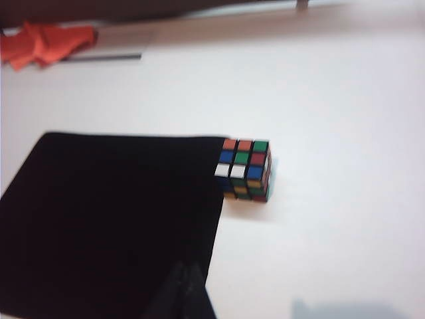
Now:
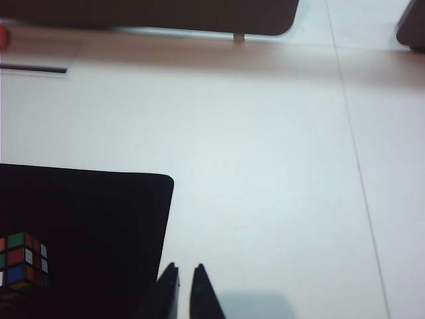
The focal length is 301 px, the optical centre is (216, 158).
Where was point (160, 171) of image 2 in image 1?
[221, 134]
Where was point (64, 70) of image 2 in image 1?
[139, 56]
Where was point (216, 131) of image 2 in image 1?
[277, 93]
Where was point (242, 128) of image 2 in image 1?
[305, 88]
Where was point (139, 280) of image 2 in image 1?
[199, 228]
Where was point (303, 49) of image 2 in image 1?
[377, 4]
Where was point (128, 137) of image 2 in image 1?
[192, 106]
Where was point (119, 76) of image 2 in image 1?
[186, 54]
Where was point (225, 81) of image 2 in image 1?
[287, 46]
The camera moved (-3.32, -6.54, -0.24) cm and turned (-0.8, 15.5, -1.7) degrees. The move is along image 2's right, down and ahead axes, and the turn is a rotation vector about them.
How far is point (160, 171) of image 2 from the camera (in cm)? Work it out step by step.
Match in image 1: (221, 134)
Lens distortion: small
Without the rotation = (221, 134) rotated by (0.8, -15.5, 1.7) degrees = (139, 128)
Disparity in y = 128 - 171 = -43 px
Pixels from centre = 128 - 158 = -30 px
Depth = (focal length × move down - pixels from centre × move ahead) / disparity = (301 × (-6.54) - (-30) × (-0.24)) / (-43) = (-1968.54 - 7.2) / (-43) = -1975.74 / (-43) = 45.9 cm
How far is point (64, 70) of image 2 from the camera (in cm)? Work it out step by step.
Match in image 1: (139, 56)
Lens distortion: small
Without the rotation = (139, 56) rotated by (0.8, -15.5, 1.7) degrees = (46, 35)
Disparity in y = 35 - 70 = -35 px
Pixels from centre = 35 - 158 = -123 px
Depth = (focal length × move down - pixels from centre × move ahead) / disparity = (301 × (-6.54) - (-123) × (-0.24)) / (-35) = (-1968.54 - 29.52) / (-35) = -1998.06 / (-35) = 57.1 cm
